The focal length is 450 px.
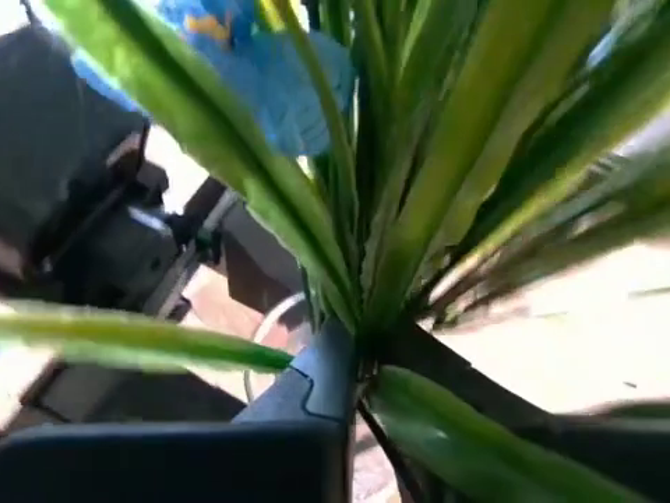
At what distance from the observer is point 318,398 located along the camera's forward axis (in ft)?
0.214

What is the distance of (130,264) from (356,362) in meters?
0.102

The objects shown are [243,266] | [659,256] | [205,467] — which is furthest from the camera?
[659,256]

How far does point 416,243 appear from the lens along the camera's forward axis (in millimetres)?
93

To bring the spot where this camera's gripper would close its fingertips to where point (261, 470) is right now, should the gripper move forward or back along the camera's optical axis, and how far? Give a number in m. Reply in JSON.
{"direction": "back", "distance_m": 0.073}

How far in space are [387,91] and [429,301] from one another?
0.148 ft

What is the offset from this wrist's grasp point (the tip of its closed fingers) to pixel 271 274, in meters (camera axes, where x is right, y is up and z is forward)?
(-0.033, 0.011, 0.057)

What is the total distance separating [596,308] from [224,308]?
0.801 feet

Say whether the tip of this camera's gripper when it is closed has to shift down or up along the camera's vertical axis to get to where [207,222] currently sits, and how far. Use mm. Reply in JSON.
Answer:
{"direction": "up", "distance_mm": 30}

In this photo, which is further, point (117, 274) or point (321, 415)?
point (117, 274)

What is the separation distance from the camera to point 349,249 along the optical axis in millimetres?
98

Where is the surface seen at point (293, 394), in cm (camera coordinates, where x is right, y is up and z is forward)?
(-0.6, -2.1, 6.7)

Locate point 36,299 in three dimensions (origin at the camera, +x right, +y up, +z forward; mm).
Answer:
(-94, -15, 141)

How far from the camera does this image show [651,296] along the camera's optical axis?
29.5cm

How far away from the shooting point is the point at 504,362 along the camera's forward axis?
0.271 m

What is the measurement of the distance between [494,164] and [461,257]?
0.070ft

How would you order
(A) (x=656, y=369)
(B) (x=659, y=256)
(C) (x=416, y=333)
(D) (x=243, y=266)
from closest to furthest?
(C) (x=416, y=333), (D) (x=243, y=266), (A) (x=656, y=369), (B) (x=659, y=256)

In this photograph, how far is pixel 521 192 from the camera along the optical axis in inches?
3.69

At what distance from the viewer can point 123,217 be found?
151 mm

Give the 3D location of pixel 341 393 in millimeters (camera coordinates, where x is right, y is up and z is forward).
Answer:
(1, -21, 68)

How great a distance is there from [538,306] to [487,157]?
240mm

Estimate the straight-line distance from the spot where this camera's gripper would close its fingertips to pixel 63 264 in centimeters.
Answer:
10.0

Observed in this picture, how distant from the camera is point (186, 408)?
0.142 metres

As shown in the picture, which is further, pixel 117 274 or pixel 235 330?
pixel 235 330

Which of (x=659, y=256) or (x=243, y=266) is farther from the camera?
(x=659, y=256)

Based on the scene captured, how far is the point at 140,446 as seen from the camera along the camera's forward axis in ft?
0.117
